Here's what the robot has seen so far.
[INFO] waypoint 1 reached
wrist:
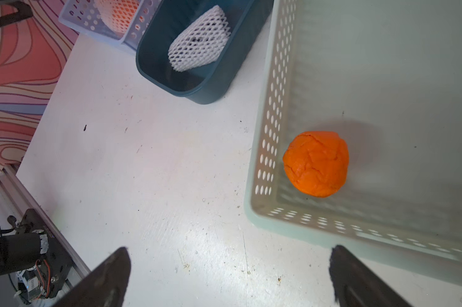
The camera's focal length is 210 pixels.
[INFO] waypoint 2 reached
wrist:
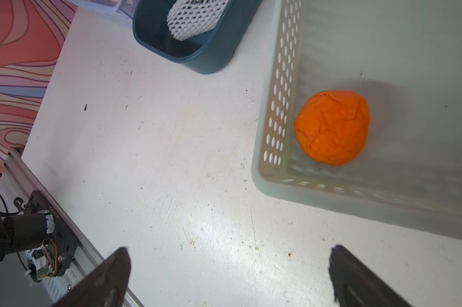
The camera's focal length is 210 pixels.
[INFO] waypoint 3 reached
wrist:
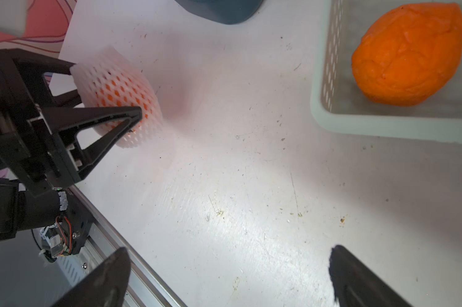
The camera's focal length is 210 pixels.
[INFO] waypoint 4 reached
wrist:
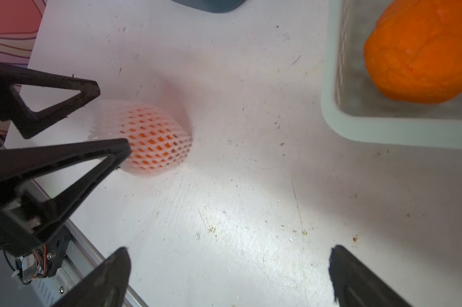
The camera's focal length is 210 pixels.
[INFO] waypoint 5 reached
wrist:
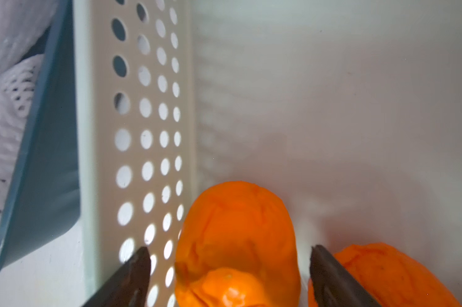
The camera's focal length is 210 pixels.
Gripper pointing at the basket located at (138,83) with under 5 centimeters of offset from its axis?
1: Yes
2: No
2
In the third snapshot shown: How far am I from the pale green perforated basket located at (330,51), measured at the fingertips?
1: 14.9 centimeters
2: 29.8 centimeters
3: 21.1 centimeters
1
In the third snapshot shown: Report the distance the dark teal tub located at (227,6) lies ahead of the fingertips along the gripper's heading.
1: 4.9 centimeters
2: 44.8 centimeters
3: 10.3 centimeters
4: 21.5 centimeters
4
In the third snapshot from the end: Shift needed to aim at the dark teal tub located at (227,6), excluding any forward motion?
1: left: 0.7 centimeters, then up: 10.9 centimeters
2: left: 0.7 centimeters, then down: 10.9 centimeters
1
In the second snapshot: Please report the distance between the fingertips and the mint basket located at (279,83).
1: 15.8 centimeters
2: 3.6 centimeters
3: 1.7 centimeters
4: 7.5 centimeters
1
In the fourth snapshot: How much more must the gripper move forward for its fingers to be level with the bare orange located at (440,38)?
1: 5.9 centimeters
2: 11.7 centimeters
1
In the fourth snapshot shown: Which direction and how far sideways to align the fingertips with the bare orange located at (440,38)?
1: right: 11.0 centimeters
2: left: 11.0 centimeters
1
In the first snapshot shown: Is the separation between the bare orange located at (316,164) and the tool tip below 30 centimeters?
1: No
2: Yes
2
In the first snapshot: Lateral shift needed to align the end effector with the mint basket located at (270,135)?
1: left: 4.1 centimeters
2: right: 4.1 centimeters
2
